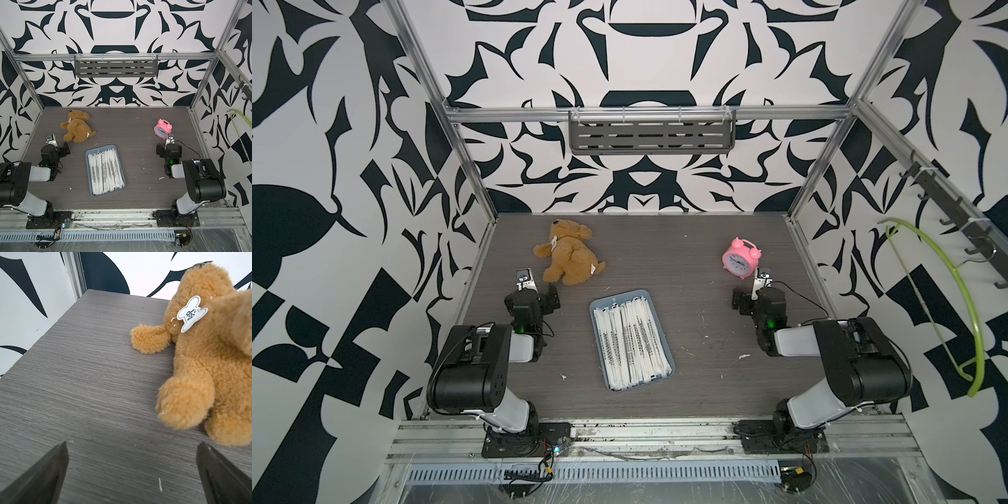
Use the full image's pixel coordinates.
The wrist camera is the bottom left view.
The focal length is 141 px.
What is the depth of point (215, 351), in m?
0.140
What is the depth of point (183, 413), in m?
0.122
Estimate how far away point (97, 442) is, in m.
0.158
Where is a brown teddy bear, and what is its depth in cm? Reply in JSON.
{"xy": [241, 383], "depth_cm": 13.0}
